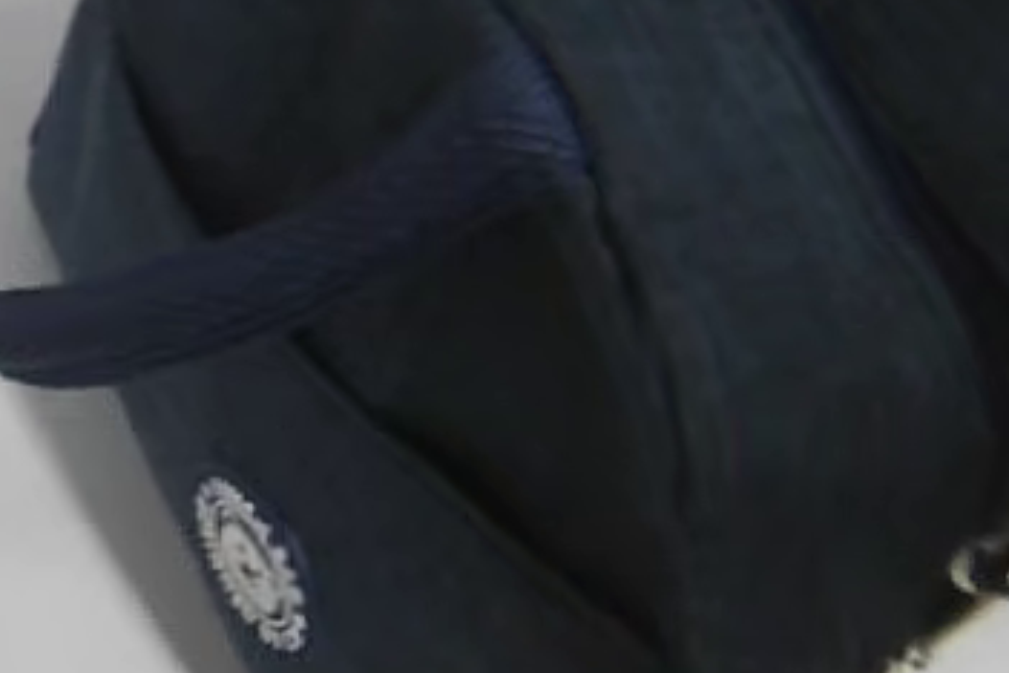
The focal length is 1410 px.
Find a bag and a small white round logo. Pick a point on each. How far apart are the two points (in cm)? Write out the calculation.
Bag: at (633, 208), depth ≈ 17.9 cm
Small white round logo: at (251, 568), depth ≈ 26.4 cm
Gap in the image plane ≈ 9.1 cm
Depth gap = 26.4 - 17.9 = 8.5 cm
Distance = √(gap in the image plane² + depth gap²) = √(9.1² + 8.5²) = 12.5 cm
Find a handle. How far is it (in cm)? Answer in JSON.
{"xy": [495, 145], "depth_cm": 18.2}
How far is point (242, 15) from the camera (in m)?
0.235
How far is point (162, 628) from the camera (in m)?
0.325
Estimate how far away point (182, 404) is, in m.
0.269
